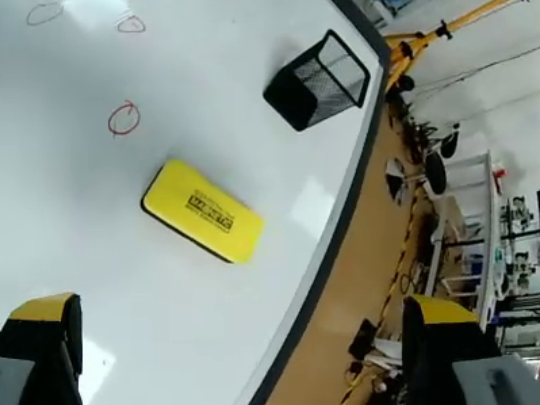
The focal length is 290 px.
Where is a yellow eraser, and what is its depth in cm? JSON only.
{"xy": [179, 198], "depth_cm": 23.1}
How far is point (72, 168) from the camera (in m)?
0.212
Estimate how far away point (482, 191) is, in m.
2.411
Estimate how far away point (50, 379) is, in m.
0.043
